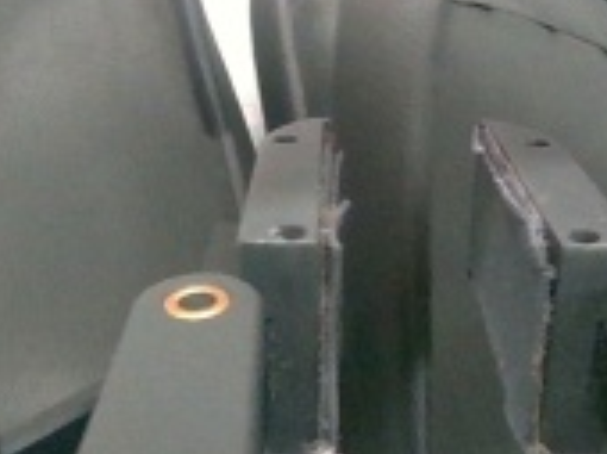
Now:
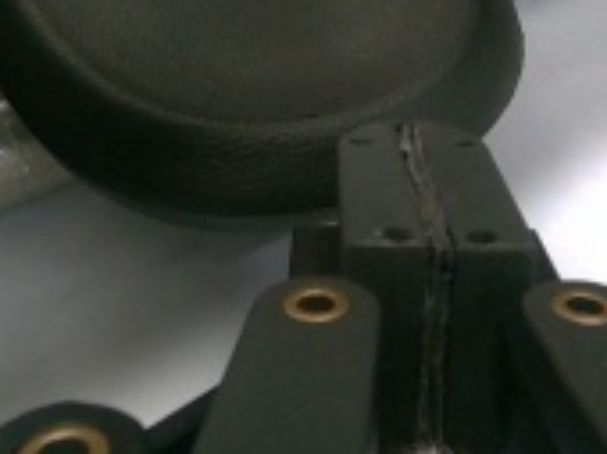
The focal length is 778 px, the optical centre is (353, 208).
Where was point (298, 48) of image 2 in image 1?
hidden
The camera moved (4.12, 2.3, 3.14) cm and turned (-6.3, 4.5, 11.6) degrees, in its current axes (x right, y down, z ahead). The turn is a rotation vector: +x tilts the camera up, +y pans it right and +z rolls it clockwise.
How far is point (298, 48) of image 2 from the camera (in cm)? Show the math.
Match in image 1: hidden, so can't triangulate
Depth: about 12.0 cm
